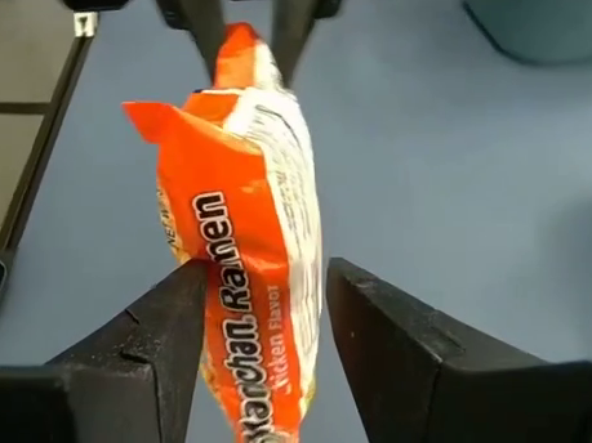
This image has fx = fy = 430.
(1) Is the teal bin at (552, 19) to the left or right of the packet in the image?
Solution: right
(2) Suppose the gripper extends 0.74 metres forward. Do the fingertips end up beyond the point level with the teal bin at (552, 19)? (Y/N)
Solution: Y
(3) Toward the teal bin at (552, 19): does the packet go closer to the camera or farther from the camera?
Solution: farther
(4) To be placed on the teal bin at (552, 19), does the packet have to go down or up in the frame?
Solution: up
